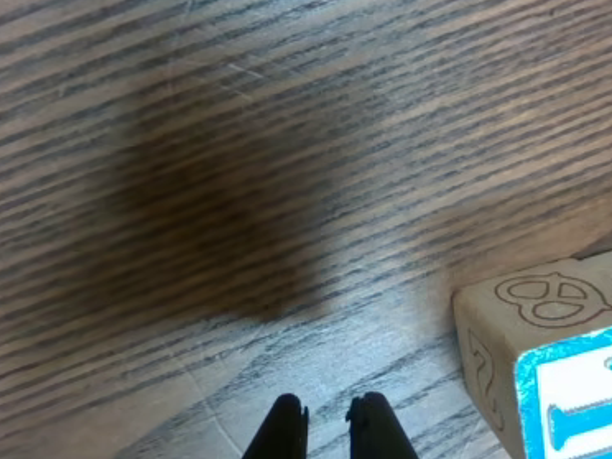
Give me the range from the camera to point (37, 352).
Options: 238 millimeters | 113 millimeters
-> 113 millimeters
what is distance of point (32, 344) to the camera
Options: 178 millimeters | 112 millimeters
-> 112 millimeters
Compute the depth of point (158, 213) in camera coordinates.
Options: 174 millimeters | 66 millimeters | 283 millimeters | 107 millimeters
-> 107 millimeters
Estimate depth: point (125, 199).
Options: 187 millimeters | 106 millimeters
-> 106 millimeters
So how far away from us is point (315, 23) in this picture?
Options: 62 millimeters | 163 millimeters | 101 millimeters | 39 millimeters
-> 101 millimeters
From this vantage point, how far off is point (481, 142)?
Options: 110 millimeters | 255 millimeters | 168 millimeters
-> 110 millimeters
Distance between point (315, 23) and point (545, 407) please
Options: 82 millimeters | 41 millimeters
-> 82 millimeters
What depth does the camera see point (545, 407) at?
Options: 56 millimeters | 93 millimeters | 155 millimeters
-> 93 millimeters
